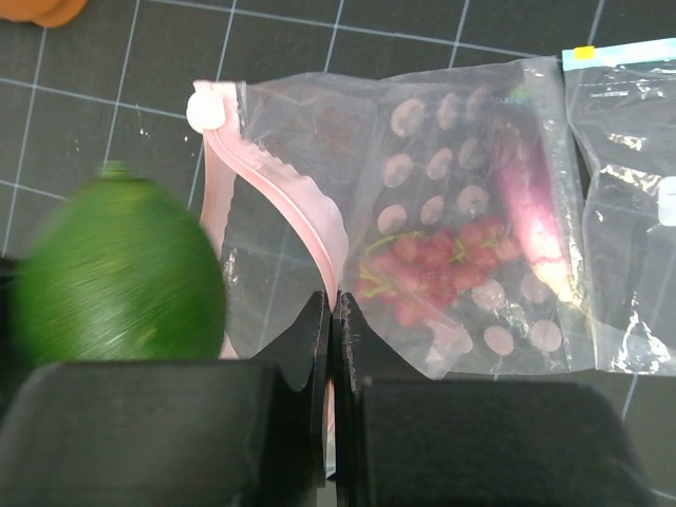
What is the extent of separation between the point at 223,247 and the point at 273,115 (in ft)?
0.438

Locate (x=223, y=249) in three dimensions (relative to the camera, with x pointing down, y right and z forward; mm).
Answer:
(-3, -112, 400)

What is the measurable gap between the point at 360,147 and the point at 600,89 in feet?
0.653

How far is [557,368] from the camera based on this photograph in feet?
1.128

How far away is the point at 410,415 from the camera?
0.032m

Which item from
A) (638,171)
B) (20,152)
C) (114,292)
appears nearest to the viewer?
(114,292)

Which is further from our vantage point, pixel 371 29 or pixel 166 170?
pixel 166 170

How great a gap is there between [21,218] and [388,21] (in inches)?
16.96

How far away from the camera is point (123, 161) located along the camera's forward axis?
0.419 m

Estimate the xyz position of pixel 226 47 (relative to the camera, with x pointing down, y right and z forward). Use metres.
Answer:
(-0.198, -0.108, 0.394)

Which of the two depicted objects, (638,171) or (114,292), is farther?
(638,171)

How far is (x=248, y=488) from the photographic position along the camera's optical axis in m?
0.033

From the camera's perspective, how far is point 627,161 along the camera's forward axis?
12.89 inches

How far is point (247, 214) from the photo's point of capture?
0.394 meters

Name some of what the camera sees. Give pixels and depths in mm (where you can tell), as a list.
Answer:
- lime [116, 277]: 117 mm
- blue strip [644, 53]: 323 mm
- clear bag [423, 158]

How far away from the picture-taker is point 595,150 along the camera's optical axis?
1.092 ft

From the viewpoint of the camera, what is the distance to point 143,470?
0.029 meters

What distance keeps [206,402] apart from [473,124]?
0.363m
